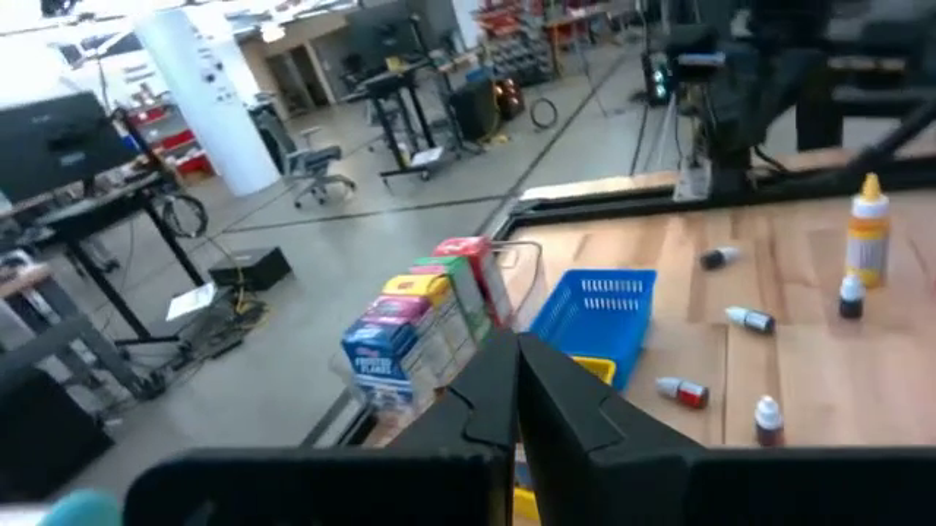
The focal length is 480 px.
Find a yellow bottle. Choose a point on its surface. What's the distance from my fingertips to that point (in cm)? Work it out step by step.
Where the fingertips would meet: pixel (515, 350), depth ≈ 11.0 cm
Yellow bottle: pixel (869, 224), depth ≈ 46.0 cm
Forward = object depth − fingertip depth = 46.0 − 11.0 = 35.0 cm
Right of the fingertips ≈ 38.1 cm
Down from the fingertips ≈ -6.2 cm
Total distance = √(forward² + right² + down²) = √(35.0² + 38.1² + (-6.2)²) = 52.1 cm
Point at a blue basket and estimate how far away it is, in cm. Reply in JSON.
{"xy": [593, 319], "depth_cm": 58.7}
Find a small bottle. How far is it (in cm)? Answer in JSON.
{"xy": [853, 287], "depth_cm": 44.9}
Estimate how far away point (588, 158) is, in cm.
331.4
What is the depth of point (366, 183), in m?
4.738
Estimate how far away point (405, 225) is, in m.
3.418
